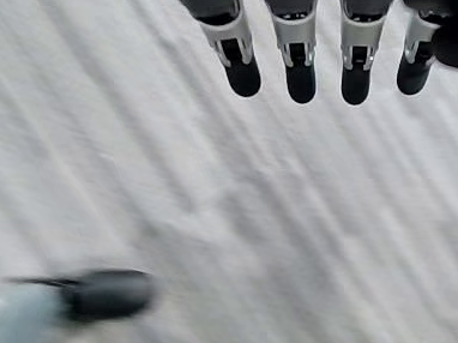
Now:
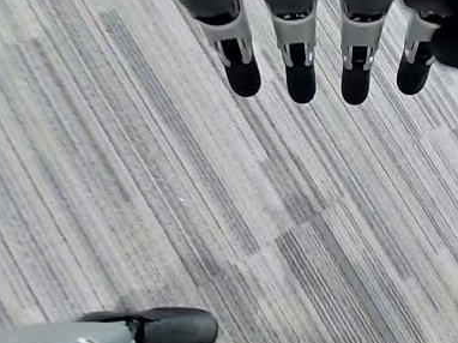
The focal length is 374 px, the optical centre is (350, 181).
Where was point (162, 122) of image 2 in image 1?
[79, 71]
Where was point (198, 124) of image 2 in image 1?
[122, 73]
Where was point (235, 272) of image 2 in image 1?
[171, 232]
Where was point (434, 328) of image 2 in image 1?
[378, 281]
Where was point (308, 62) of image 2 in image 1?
on the gripper
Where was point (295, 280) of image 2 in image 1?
[237, 238]
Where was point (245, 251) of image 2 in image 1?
[181, 210]
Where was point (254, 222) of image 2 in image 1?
[191, 180]
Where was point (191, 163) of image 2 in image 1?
[115, 117]
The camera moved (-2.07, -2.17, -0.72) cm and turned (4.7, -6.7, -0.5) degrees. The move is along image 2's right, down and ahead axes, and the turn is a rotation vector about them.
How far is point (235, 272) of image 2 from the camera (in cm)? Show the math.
In image 1: (171, 232)
Lens distortion: small
With the camera's turn undone = (171, 232) rotated by (-4.7, 6.7, 0.5) degrees = (220, 259)
Disparity in x = 220 - 235 = -15 px
Pixels from centre = 220 - 350 = -130 px
Depth = (focal length × move right - pixels from centre × move ahead) / disparity = (374 × (-2.07) - (-130) × (-0.72)) / (-15) = (-774.18 - 93.6) / (-15) = -867.78 / (-15) = 57.9 cm
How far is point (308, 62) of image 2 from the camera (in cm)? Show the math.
In image 1: it moves with the camera, so can't triangulate
Depth ≈ 18.5 cm
